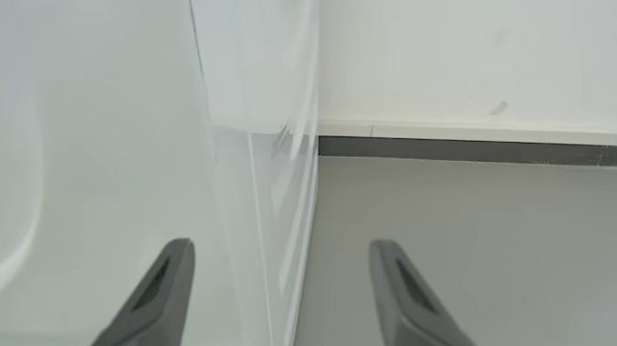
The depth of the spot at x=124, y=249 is 222 mm.
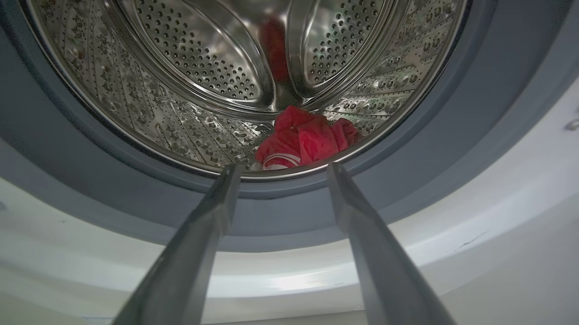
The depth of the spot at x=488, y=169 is 151 mm.
